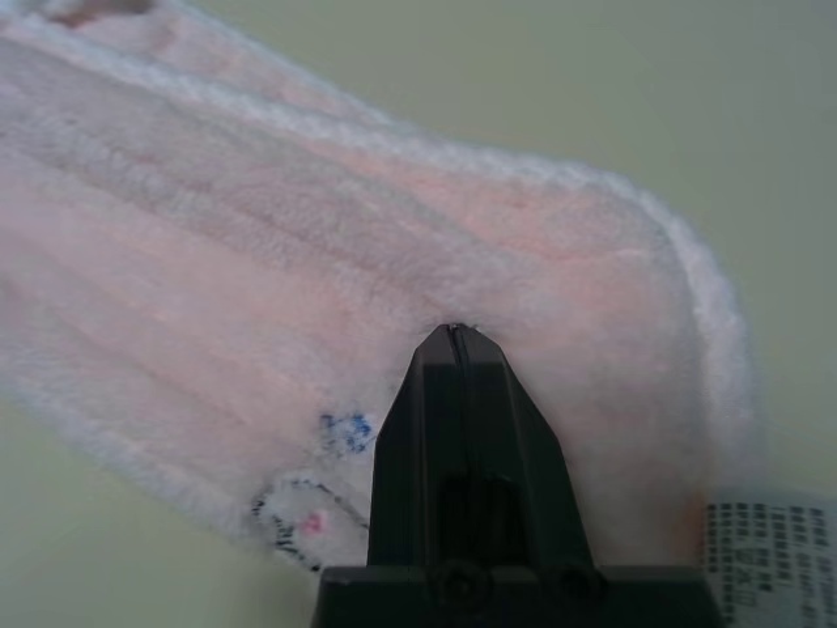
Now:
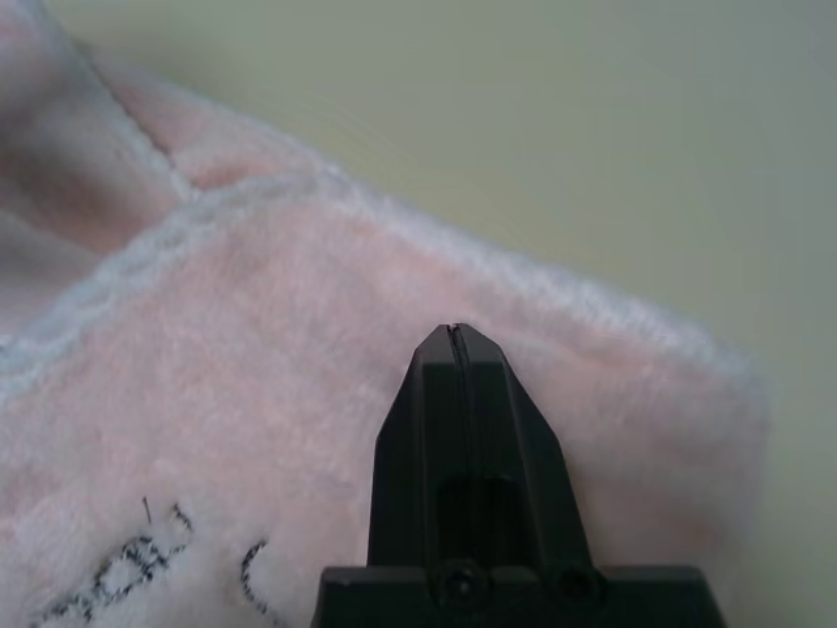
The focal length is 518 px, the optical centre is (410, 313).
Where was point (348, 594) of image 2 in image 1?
on the gripper
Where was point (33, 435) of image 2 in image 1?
out of view
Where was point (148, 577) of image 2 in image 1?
out of view
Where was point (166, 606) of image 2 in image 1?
out of view
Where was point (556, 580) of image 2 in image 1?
on the gripper
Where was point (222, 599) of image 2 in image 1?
out of view
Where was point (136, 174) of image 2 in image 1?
out of view
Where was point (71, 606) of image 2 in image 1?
out of view
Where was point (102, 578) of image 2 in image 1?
out of view
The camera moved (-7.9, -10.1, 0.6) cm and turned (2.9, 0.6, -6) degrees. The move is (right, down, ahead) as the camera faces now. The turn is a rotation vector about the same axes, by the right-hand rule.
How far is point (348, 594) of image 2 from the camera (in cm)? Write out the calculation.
Same point in image 1: it moves with the camera, so can't triangulate
Estimated depth ≈ 8.1 cm
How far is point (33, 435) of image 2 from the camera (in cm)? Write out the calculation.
Same point in image 1: out of view, so can't triangulate
Estimated depth ≈ 16.2 cm
